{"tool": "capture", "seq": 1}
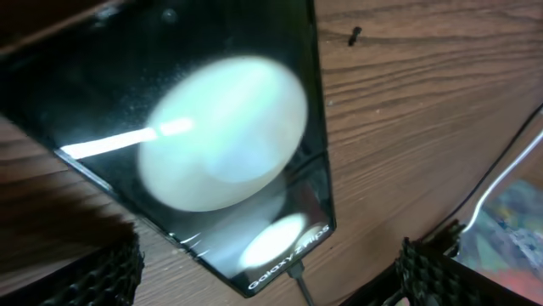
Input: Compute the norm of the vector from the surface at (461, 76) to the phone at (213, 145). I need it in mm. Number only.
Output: 162
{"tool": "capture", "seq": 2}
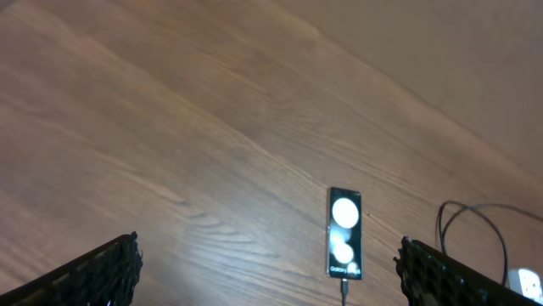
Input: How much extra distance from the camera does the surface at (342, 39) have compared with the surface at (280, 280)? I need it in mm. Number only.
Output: 244
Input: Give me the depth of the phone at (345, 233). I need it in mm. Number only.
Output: 519
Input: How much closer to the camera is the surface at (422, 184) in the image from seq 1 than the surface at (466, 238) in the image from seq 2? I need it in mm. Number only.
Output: 351
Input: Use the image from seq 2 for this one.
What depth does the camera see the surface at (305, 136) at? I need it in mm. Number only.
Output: 575
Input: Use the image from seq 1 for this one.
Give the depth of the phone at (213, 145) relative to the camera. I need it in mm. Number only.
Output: 88
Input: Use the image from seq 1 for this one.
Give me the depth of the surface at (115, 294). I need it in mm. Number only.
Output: 83
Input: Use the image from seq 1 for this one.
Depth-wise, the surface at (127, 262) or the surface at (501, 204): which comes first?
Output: surface at (127, 262)
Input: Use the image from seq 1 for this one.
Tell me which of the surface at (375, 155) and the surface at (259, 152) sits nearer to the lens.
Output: surface at (259, 152)
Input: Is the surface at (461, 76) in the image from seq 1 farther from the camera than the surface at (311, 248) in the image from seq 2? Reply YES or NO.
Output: NO
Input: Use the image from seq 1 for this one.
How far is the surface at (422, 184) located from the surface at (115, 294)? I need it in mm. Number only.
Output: 253
